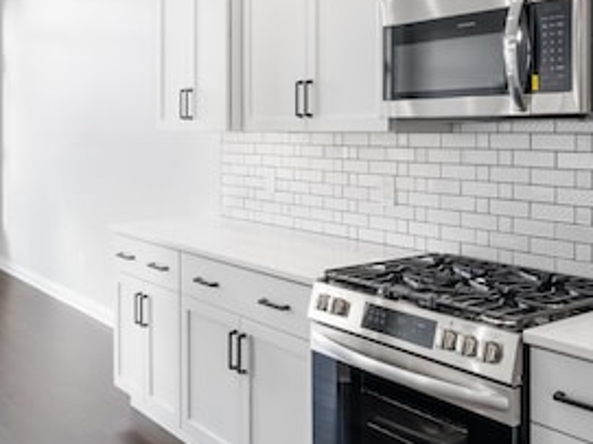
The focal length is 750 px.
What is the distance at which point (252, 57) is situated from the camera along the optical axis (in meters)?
3.34

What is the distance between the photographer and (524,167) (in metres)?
2.62

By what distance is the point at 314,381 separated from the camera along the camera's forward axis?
2.51 meters

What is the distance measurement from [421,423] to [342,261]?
2.71 feet

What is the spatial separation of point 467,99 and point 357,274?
658 millimetres

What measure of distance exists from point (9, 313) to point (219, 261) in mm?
3451

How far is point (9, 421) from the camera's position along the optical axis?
3.79m

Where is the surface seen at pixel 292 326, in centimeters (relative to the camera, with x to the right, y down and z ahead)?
(-2, 35, 265)

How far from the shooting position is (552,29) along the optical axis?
2030mm

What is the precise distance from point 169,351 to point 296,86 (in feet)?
4.24

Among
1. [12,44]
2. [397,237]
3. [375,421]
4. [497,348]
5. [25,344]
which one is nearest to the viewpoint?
[497,348]

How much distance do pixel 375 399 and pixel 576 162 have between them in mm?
994

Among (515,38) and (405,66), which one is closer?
(515,38)

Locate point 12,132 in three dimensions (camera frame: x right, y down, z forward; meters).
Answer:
(-2.77, -0.88, 7.21)

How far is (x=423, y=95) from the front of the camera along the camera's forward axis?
2.44 m

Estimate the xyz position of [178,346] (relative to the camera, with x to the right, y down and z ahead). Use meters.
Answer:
(-0.51, 0.53, 3.30)

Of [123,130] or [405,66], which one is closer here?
[405,66]

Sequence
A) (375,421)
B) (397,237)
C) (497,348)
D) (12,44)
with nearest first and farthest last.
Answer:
1. (497,348)
2. (375,421)
3. (397,237)
4. (12,44)

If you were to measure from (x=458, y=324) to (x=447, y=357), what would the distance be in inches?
3.5

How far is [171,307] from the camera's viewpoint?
3.34 meters

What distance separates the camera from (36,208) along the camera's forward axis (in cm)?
669

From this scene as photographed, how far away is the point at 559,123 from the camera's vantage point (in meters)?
2.49

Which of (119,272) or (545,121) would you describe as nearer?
(545,121)
